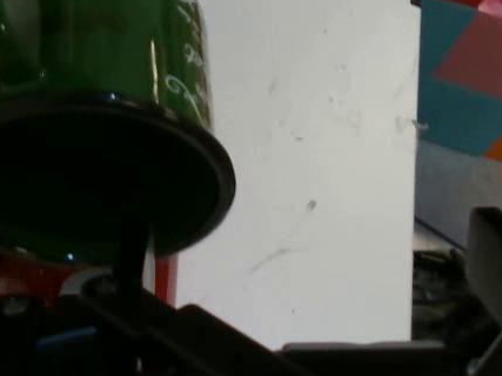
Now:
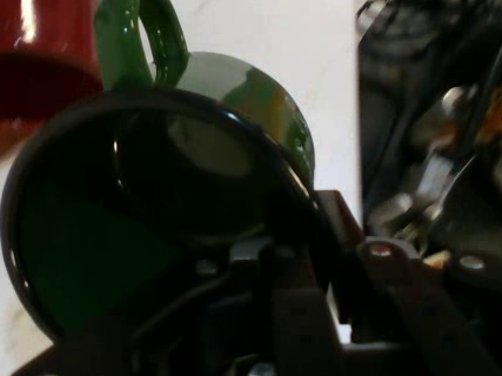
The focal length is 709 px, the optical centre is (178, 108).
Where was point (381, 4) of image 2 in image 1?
hidden
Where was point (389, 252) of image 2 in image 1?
on the gripper
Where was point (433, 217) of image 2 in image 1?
out of view
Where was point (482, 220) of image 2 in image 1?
out of view
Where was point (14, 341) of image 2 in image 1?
out of view
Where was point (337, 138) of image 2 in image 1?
out of view
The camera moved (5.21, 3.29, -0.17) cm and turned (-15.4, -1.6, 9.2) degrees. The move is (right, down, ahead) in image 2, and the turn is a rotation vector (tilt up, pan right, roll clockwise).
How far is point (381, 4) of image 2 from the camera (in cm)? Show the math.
In image 1: hidden, so can't triangulate
Depth ≈ 92.5 cm
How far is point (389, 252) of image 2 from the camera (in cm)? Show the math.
In image 1: it moves with the camera, so can't triangulate
Depth ≈ 14.4 cm
